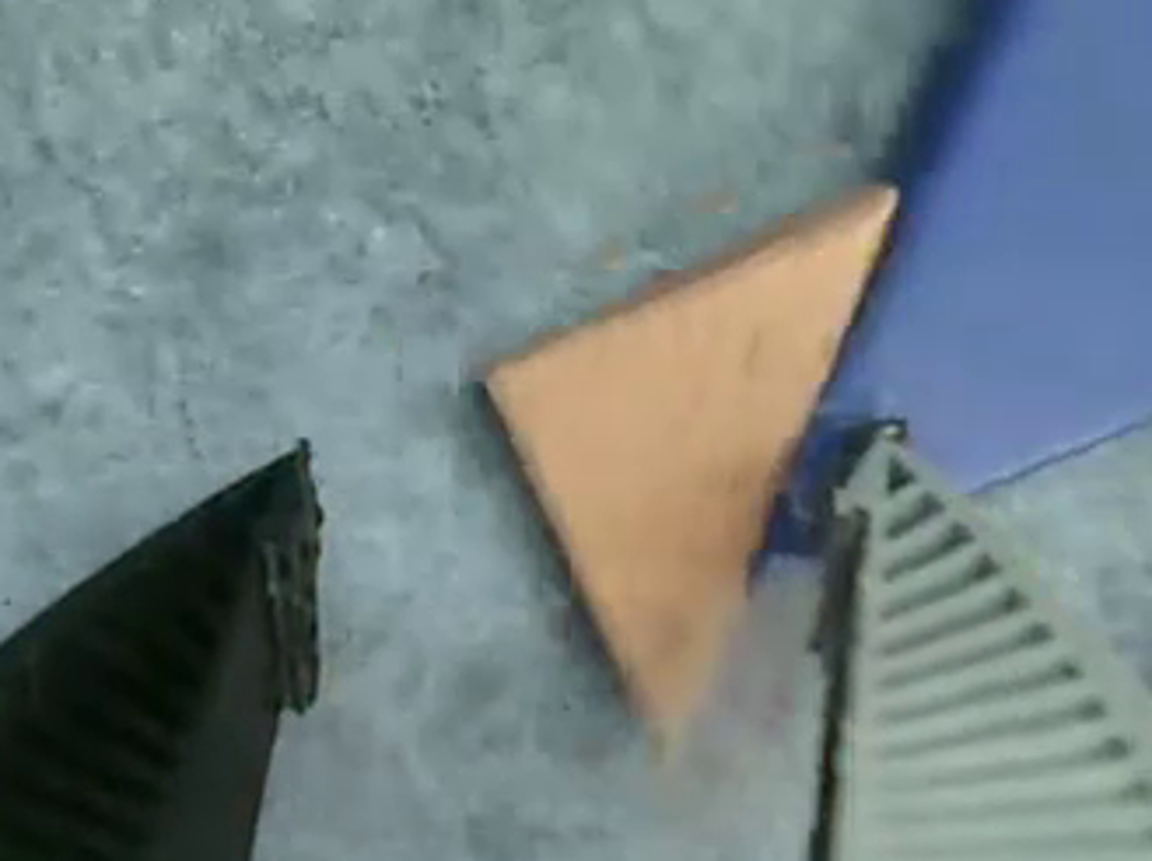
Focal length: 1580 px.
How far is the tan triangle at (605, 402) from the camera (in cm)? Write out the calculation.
Physical size ≈ 2.5 cm
Opposite edges: (495, 360), (786, 472)
Size in pixels = √((786 - 495)² + (472 - 360)²) = 312 px
Depth = focal length × physical size / size in pixels = 1580 × 2.5 / 312 = 12.7 cm
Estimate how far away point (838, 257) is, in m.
0.124
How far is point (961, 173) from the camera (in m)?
0.123
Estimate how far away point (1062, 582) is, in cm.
13.3
